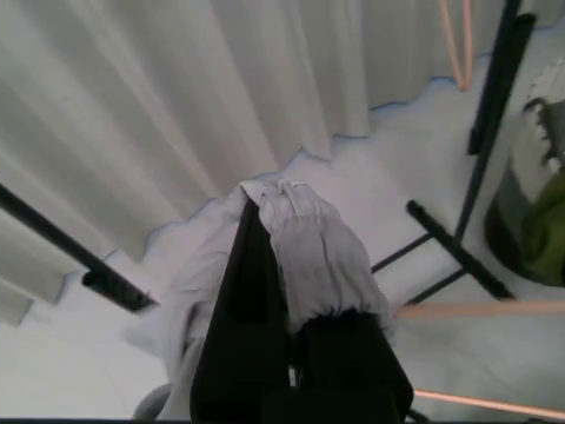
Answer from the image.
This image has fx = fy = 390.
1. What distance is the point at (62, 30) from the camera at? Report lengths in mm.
It's about 843 mm away.
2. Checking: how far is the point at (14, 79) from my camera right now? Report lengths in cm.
That's 87.5 cm.
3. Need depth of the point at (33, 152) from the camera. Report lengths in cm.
It's about 99.5 cm away.
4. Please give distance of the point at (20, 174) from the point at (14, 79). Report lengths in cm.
Roughly 27.2 cm in a straight line.
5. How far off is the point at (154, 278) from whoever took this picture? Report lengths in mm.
It's about 1381 mm away.
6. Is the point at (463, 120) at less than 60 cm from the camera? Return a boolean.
False
